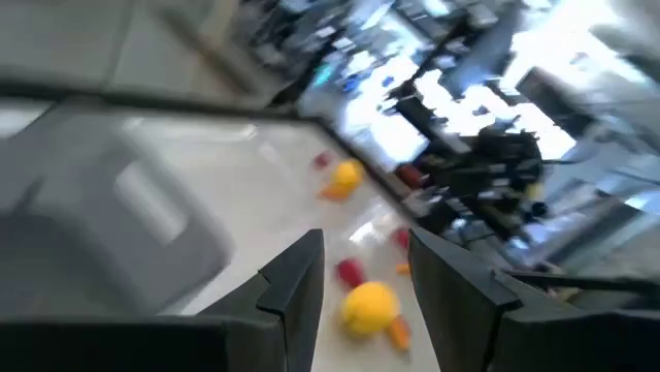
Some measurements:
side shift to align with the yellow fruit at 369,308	Right: 0.025 m.
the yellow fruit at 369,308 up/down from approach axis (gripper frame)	Down: 0.162 m.
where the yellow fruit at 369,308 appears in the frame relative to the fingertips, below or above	Below.
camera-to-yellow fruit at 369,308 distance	0.322 m.
